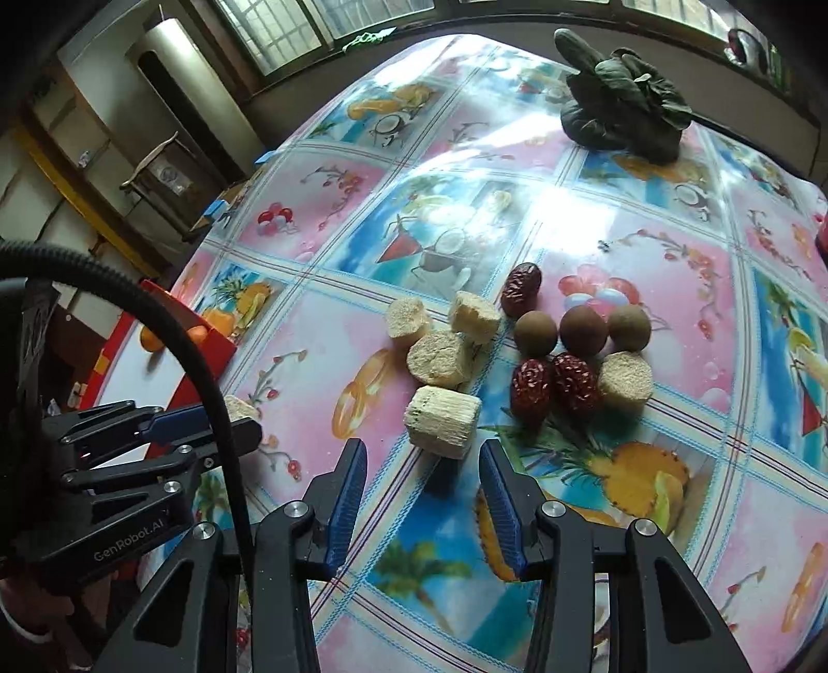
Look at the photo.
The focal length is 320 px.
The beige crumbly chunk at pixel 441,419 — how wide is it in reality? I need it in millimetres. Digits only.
29
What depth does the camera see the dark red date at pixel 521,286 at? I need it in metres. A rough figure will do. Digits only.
0.15
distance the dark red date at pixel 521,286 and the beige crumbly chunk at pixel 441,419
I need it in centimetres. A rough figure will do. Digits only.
8
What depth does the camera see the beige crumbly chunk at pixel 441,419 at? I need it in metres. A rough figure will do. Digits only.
0.12
